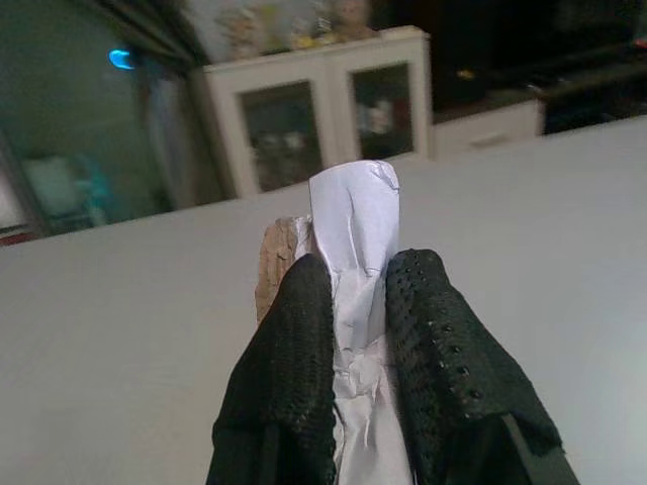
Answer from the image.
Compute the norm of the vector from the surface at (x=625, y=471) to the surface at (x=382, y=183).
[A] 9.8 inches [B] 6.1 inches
[B] 6.1 inches
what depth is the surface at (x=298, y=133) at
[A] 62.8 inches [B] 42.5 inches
[B] 42.5 inches
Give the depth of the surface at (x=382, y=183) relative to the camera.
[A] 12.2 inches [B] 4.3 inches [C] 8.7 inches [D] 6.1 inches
[B] 4.3 inches
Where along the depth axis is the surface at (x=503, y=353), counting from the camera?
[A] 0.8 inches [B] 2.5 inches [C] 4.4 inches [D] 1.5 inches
[B] 2.5 inches
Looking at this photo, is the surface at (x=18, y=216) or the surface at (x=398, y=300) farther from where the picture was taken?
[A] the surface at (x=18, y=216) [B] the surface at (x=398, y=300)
[A] the surface at (x=18, y=216)
